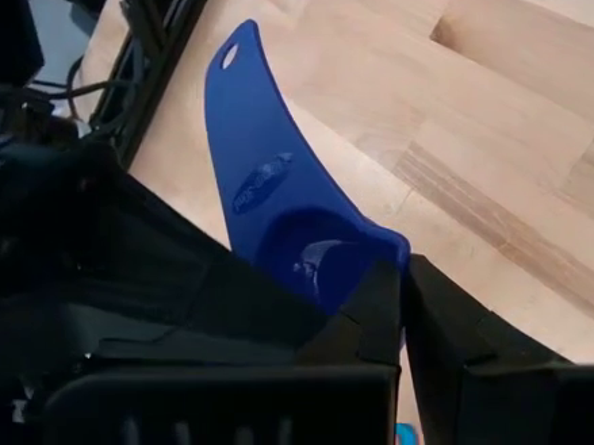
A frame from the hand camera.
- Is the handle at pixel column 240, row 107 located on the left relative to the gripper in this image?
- yes
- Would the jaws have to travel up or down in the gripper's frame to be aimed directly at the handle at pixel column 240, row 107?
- up
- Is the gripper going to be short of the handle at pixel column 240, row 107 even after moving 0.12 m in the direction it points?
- no
